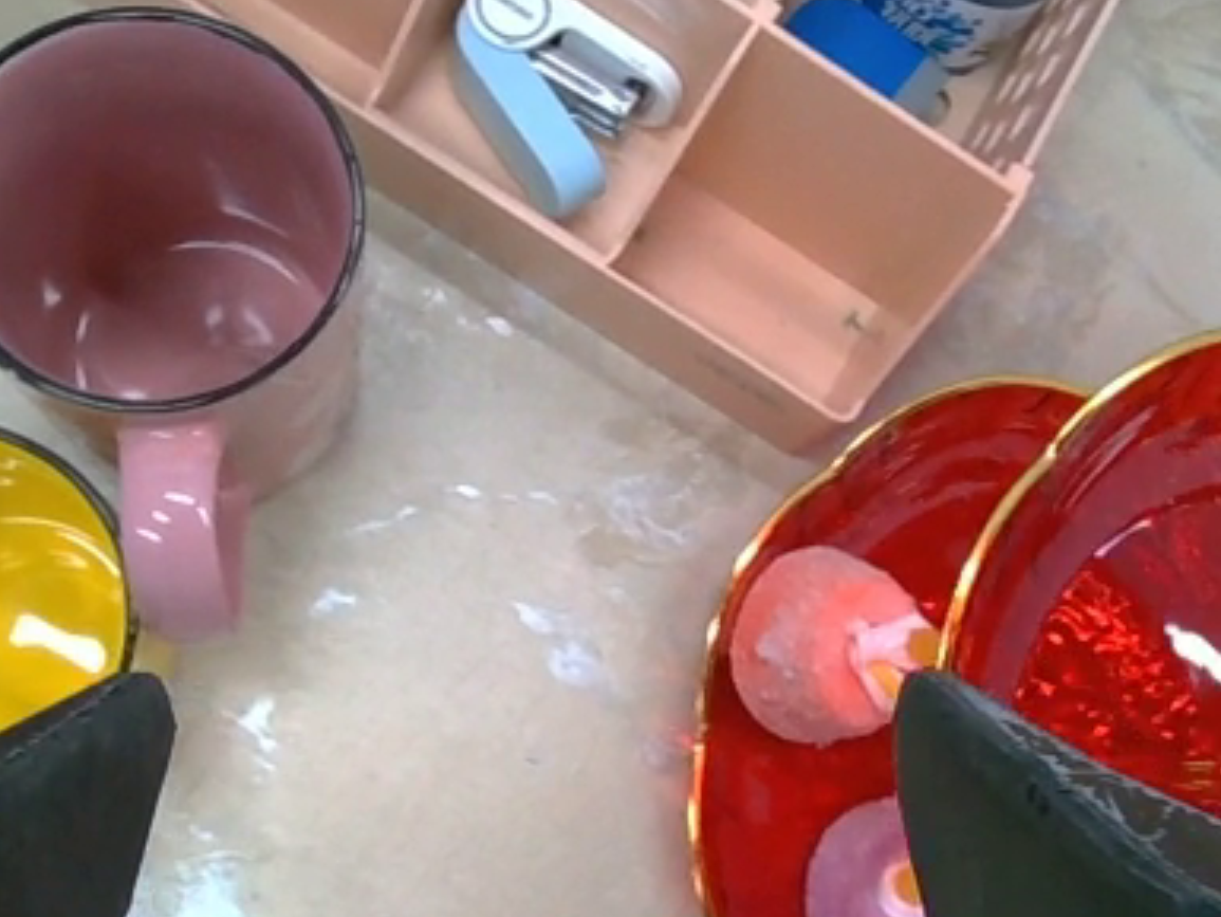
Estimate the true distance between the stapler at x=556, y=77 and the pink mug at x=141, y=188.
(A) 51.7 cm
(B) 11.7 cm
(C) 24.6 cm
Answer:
B
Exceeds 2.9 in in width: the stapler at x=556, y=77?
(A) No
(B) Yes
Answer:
A
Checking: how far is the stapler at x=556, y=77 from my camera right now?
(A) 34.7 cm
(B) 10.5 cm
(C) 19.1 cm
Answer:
A
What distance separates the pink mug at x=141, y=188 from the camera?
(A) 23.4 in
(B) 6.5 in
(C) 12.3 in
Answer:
C
